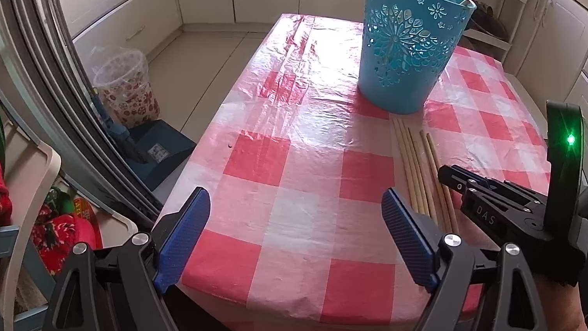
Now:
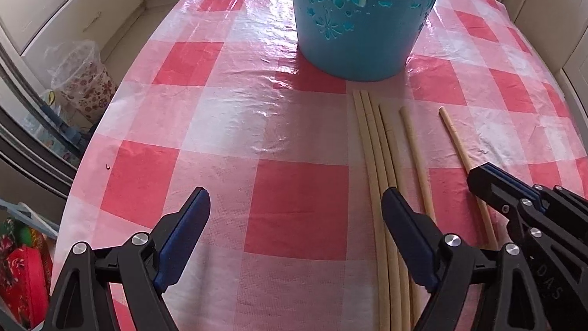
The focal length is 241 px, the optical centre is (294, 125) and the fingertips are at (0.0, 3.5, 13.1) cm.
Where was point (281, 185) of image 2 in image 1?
[357, 164]
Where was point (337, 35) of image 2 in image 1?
[389, 84]
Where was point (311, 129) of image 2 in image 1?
[371, 137]
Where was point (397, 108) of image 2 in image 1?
[418, 131]
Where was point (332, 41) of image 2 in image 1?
[385, 88]
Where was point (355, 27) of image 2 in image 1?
[400, 81]
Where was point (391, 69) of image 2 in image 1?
[415, 107]
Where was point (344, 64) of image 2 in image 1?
[390, 102]
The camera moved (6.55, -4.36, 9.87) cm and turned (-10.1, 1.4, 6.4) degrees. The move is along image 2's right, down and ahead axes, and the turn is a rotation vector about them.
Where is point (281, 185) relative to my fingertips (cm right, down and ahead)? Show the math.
Match in image 1: (357, 164)
Lens distortion: small
With the camera's turn undone = (357, 164) rotated by (10.1, -1.4, -6.4) degrees = (352, 114)
Disparity in x = 352 - 281 = 71 px
Pixels from centre = 352 - 294 = 58 px
Depth = (focal length * move right - pixels from centre * move ahead) / disparity = (241 * 6.55 - 58 * 9.87) / 71 = (1578.55 - 572.46) / 71 = 1006.09 / 71 = 14.2 cm
Right of the camera ~ -0.8 cm
Down from the camera ~ 3.7 cm
Offset = (right, down, depth) - fingertips = (-0.8, 3.7, 14.2) - (0.0, 3.5, 13.1) = (-0.8, 0.2, 1.1) cm
Would the fingertips close on that exact spot? maybe
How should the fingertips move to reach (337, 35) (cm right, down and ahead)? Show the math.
Match in image 1: (389, 84)
Lens distortion: too large to triangulate
Depth ~ 14.7 cm
Right of the camera ~ 2.8 cm
Down from the camera ~ -5.8 cm
Offset = (right, down, depth) - fingertips = (2.8, -5.8, 14.7) - (0.0, 3.5, 13.1) = (2.8, -9.3, 1.6) cm
Would the fingertips close on that exact spot? no
